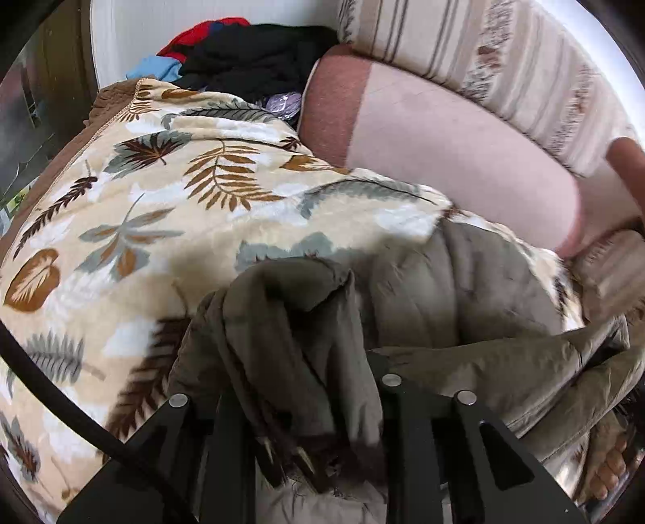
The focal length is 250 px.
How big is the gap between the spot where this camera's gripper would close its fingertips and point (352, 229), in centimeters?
20.7

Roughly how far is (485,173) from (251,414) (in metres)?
0.517

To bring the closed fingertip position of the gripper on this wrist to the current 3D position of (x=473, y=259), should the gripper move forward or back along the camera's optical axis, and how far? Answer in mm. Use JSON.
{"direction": "forward", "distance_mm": 73}

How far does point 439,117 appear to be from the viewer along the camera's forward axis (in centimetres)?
33.9

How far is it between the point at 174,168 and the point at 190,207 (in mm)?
89

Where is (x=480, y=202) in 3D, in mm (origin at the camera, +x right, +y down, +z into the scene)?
(330, -139, 423)

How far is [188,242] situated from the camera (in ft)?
0.862

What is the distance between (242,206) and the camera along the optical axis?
309 millimetres

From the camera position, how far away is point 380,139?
14.92 inches

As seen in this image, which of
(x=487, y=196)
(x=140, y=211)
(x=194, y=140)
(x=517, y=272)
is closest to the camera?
(x=517, y=272)

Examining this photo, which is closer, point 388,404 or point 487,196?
point 388,404

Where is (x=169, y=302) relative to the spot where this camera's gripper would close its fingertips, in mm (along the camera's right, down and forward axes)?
(-158, -1, 93)

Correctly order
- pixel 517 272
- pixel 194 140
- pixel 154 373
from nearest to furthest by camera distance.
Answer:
pixel 154 373
pixel 517 272
pixel 194 140

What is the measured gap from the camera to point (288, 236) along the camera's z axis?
0.943ft

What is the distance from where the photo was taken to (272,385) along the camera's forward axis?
69 millimetres

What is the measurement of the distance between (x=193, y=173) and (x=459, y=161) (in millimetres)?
452

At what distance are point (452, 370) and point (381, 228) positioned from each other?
22.4 centimetres

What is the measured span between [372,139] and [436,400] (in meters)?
0.416

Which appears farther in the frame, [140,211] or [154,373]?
[140,211]

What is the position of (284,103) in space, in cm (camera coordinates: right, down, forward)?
(-7.2, -32.5, 40.3)

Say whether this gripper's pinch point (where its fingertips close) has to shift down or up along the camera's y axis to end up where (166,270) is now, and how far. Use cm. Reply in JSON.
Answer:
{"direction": "up", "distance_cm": 3.3}

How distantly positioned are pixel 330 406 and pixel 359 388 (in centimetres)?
1.1

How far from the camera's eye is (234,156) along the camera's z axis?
1.108 feet

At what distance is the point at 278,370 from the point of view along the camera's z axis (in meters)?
0.070

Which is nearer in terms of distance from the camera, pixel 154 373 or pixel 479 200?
pixel 154 373

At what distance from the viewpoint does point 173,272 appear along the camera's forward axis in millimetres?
238

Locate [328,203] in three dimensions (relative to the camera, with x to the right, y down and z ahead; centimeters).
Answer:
(1.1, -8.9, 32.8)
